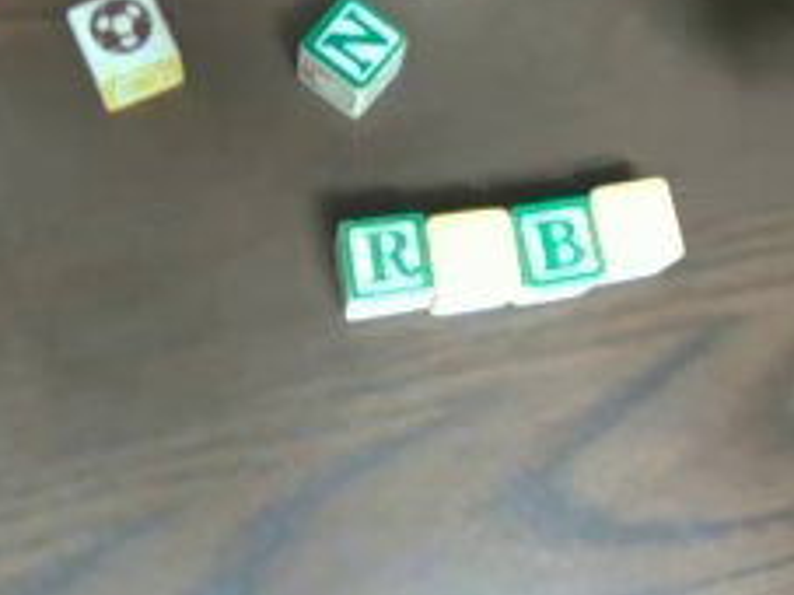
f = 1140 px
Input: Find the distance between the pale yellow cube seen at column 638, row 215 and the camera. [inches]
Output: 16.2
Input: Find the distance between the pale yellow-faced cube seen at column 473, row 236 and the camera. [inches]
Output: 15.6
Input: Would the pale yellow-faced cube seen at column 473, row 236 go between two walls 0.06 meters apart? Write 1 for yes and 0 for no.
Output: 1
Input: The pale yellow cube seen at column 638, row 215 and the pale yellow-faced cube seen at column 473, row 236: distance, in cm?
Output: 6.1
